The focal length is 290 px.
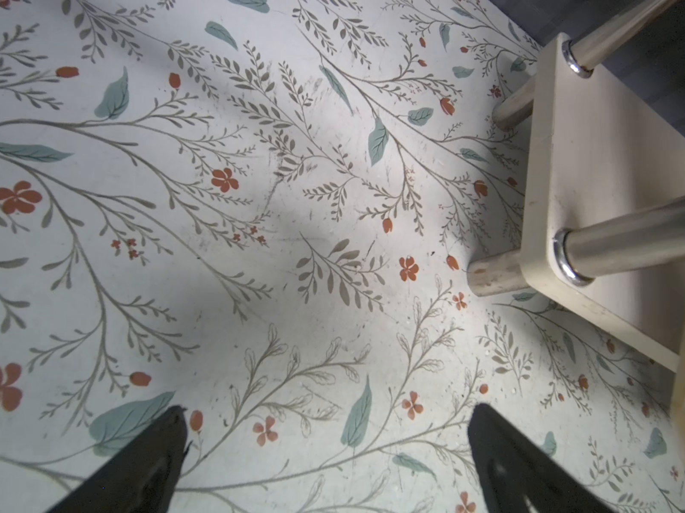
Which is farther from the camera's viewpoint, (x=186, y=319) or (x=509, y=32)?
(x=509, y=32)

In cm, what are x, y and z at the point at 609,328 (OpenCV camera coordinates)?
(15.7, 4.0, 17.8)

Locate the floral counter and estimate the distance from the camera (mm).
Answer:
(184, 222), 149 mm

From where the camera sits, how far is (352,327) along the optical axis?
0.567 ft

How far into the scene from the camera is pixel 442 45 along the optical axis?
0.277 meters

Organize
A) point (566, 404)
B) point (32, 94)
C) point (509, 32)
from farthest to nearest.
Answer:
point (509, 32), point (566, 404), point (32, 94)

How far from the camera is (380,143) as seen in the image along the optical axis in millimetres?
217

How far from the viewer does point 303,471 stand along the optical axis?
0.143 metres

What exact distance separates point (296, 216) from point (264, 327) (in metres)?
0.064

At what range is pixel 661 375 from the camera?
0.283 m

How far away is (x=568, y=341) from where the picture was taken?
9.64 inches

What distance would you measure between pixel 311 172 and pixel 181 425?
0.476ft

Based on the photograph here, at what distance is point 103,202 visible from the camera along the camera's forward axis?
0.136m

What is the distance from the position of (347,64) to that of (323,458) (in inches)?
9.77

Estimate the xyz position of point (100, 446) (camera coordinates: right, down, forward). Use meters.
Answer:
(-0.102, 0.075, 0.115)

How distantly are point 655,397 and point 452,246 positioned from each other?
0.238m

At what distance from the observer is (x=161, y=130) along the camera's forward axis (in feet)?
0.510
